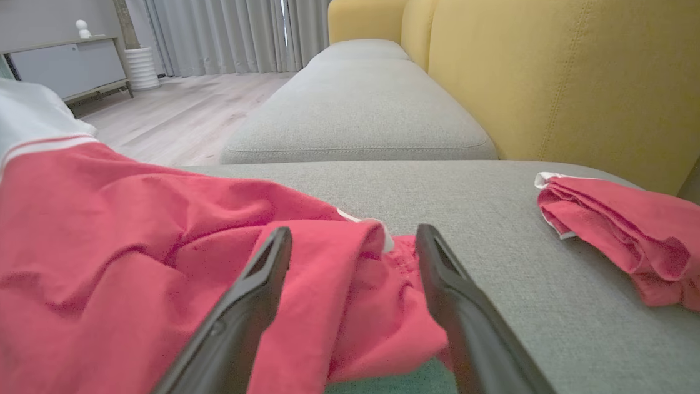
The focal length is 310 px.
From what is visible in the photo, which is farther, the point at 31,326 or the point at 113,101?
the point at 113,101

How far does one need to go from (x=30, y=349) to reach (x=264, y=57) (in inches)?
149.83

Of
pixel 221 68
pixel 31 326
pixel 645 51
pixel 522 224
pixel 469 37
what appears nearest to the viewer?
pixel 31 326

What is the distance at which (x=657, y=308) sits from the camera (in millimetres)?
191

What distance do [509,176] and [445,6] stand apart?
3.508ft

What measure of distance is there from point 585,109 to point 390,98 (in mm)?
392

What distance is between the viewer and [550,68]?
0.482 meters

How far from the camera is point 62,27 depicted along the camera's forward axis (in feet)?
7.576

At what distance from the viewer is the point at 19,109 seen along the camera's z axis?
0.251m

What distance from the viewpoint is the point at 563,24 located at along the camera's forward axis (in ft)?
1.487

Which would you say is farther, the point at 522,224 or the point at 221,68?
the point at 221,68

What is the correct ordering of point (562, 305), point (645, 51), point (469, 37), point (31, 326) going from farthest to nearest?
point (469, 37), point (645, 51), point (562, 305), point (31, 326)

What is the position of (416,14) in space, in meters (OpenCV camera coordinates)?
(0.369, -1.015, 1.737)

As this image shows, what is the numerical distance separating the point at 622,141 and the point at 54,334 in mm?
690

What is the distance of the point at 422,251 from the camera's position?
9.6cm

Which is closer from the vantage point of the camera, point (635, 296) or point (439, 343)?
point (439, 343)

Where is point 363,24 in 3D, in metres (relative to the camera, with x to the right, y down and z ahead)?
(0.106, -1.360, 2.465)

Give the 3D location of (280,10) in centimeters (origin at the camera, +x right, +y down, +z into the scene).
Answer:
(-71.8, -193.5, 325.1)

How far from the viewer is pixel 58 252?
18.0cm

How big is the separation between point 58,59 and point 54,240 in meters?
2.665

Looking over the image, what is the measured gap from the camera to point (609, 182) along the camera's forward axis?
26.6 centimetres

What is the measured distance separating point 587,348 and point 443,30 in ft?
4.095

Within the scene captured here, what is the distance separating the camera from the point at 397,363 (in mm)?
145
